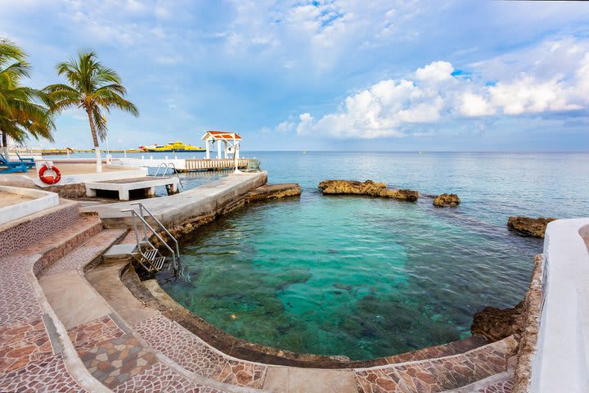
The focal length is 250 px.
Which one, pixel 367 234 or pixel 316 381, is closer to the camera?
pixel 316 381

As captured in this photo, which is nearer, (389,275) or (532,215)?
(389,275)

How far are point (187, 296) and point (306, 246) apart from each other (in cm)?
505

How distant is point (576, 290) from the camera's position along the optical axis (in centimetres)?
232

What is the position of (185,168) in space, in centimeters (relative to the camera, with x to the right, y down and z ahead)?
(-1531, -396, 3488)

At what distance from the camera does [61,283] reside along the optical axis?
4.79 m

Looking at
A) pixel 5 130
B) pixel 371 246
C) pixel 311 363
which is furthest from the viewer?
pixel 5 130

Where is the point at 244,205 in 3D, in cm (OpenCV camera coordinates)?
(-358, 61, 1772)

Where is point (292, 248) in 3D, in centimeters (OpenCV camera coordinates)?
(-8, 208, 997)

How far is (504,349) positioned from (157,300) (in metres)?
6.07

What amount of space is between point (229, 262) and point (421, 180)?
35.2m

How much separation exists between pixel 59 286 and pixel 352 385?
17.8ft

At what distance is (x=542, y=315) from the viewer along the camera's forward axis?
8.02 feet

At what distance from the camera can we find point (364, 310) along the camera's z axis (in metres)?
6.03

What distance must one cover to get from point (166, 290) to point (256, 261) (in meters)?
2.96

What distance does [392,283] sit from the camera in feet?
24.1

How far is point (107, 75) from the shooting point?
1403cm

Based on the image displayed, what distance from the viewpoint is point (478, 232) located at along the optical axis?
1251 cm

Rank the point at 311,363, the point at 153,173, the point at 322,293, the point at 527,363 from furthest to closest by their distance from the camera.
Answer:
the point at 153,173 → the point at 322,293 → the point at 311,363 → the point at 527,363

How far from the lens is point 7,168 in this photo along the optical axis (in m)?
15.7

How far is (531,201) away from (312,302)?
25248 mm

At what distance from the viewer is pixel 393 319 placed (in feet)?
18.7

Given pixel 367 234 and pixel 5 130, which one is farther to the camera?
pixel 5 130
